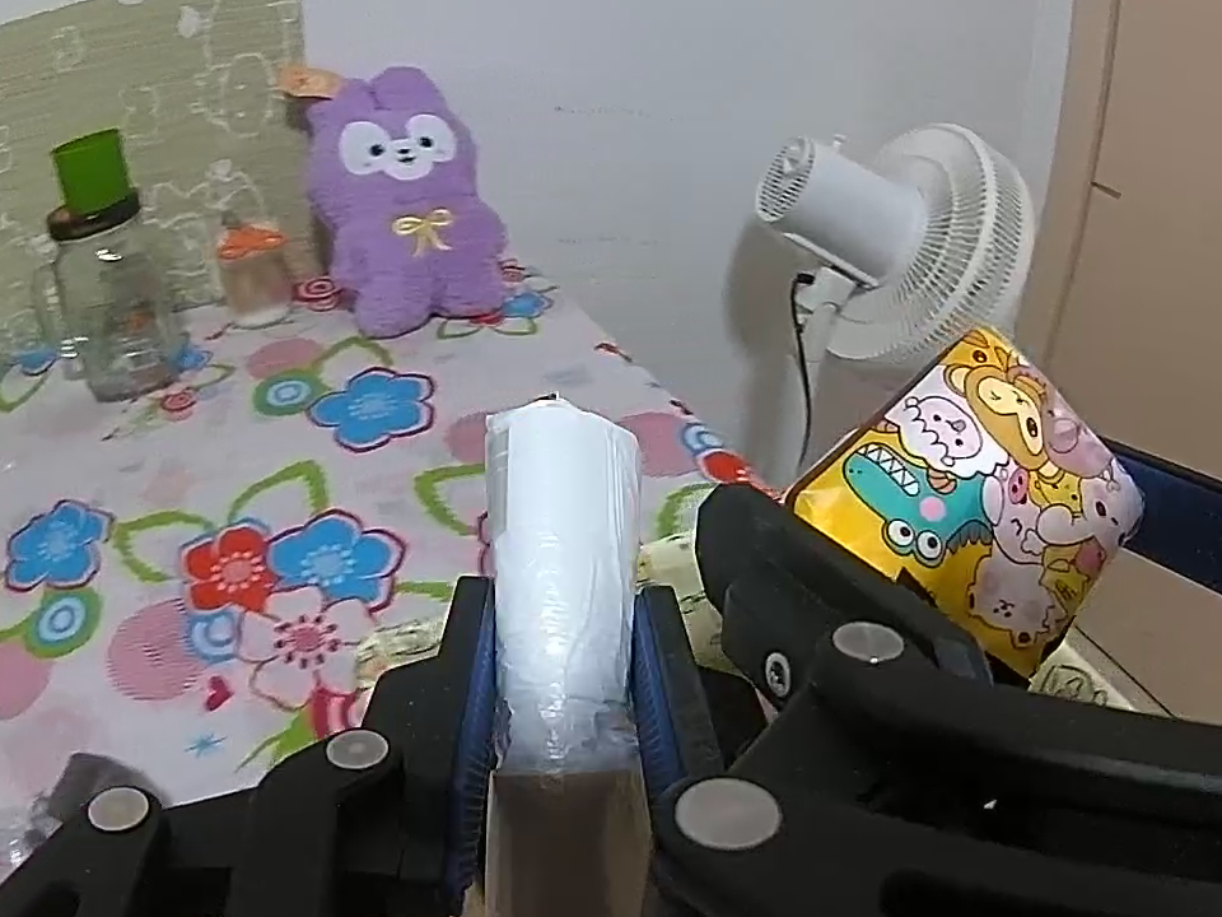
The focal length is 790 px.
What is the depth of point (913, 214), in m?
0.695
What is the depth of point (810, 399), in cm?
80.3
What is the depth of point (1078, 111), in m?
0.908
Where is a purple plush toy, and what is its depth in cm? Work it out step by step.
Pixel: (390, 162)
Endpoints: (326, 221), (475, 180)
Size in the image = √((475 - 326)² + (221 - 180)²) = 155 px
Actual size ≈ 11.8 cm
Distance from the camera = focal length × actual size / size in the image = 790 × 11.8 / 155 = 60.1 cm
